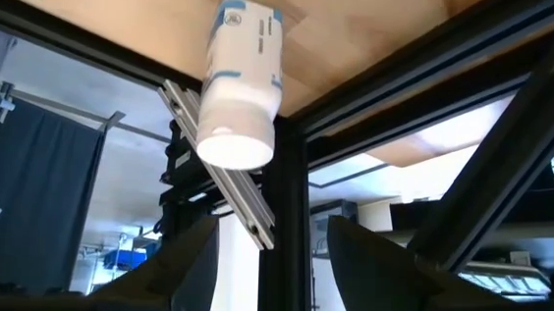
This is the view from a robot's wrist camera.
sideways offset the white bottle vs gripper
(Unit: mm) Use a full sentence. The off-center distance of the white bottle from the gripper centerline is 14 millimeters left.
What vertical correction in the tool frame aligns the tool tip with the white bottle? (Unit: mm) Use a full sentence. According to the wrist camera, the white bottle sits relative to the claw's center line at 38 millimeters up.
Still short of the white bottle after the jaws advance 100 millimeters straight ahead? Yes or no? No
